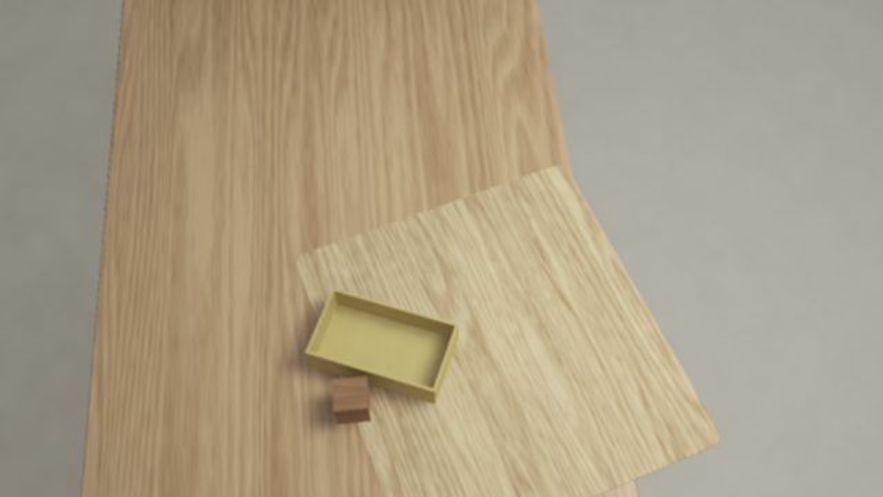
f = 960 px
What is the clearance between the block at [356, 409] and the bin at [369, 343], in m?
About 0.006 m.
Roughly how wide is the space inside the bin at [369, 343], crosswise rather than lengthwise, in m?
About 0.068 m.
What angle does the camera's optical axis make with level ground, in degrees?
About 60°.
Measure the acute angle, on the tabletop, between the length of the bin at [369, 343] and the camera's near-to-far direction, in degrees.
About 71°.
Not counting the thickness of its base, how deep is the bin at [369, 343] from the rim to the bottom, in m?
About 0.029 m.
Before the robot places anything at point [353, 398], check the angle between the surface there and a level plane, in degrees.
About 0°.
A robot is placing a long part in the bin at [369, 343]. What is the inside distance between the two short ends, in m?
About 0.124 m.
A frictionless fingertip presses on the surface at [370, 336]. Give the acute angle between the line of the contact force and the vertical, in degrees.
About 0°.
